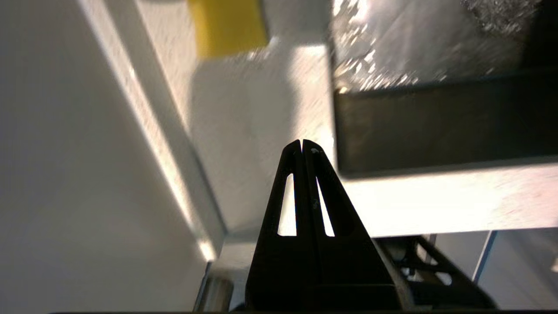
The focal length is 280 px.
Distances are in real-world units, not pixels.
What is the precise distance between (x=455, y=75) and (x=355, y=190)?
30.1 centimetres

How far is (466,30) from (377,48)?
0.14 m

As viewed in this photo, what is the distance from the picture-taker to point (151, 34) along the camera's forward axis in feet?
0.96

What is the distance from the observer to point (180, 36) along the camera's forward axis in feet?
0.96

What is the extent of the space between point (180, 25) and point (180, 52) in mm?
26

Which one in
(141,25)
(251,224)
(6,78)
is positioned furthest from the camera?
(251,224)

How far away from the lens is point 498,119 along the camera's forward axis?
374 millimetres

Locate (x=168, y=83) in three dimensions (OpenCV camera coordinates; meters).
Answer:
(-0.126, -0.087, 0.315)

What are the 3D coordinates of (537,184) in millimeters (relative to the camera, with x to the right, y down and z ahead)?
(293, 26, 323)

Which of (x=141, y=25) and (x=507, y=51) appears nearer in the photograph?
(x=141, y=25)

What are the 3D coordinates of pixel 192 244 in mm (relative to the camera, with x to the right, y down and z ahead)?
(-130, 121, 411)

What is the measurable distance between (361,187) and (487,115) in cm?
21.3

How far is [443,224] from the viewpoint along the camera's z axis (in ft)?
1.20

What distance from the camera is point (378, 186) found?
0.34 meters

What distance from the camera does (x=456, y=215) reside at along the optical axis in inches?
13.92

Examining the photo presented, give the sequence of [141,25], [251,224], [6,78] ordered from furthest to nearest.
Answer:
[251,224] → [141,25] → [6,78]

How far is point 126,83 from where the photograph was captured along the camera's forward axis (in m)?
0.30

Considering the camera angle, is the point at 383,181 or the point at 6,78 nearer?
the point at 6,78

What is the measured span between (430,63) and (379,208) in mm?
278

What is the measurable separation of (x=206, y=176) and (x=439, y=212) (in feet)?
0.99

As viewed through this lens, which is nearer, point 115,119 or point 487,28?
point 115,119

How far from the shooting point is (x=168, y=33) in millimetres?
292

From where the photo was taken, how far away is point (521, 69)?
462 mm
